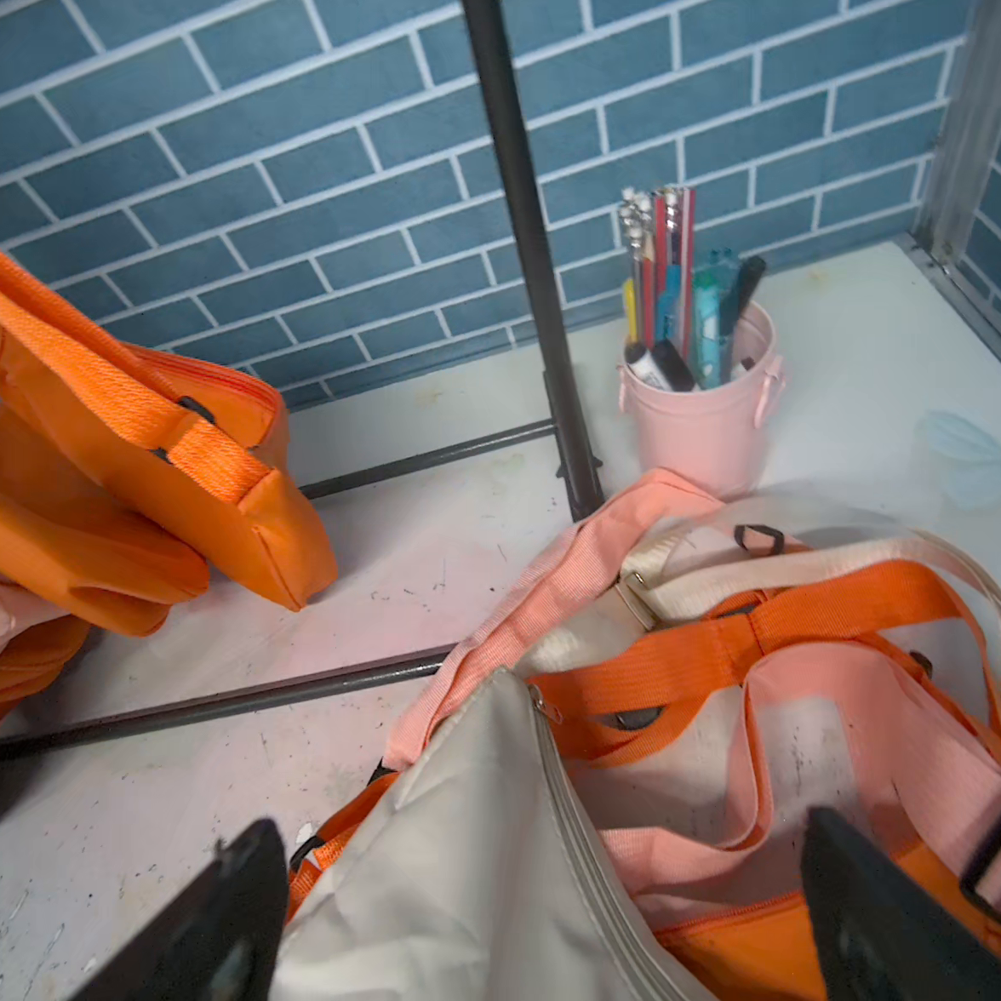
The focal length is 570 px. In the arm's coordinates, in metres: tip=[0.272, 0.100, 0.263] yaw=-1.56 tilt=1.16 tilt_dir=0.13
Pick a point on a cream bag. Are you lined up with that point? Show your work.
Cream bag: at (454, 863)
Going straight down, the gripper lands at: (648, 932)
Gap right in the picture ≈ -0.063 m
Gap up in the picture ≈ 0.017 m
Picture right, in the arm's axes = (cos(yaw), sin(yaw)) = (cos(-1.56), sin(-1.56)) = (0.011, -1.000)
Picture up, in the arm's axes = (-sin(yaw), cos(yaw)) = (1.000, 0.011)
Move = gap right × picture right + gap up × picture up = -0.063 × (0.011, -1.000) + 0.017 × (1.000, 0.011) = (0.016, 0.063) m
Goal = tip + move = (0.272, 0.100) + (0.016, 0.063) = (0.288, 0.163) m
Distance to move = √(0.016² + 0.063²) = 0.065 m
Lined up (within 0.02 m)? 0.065 ≥ 0.02, so no
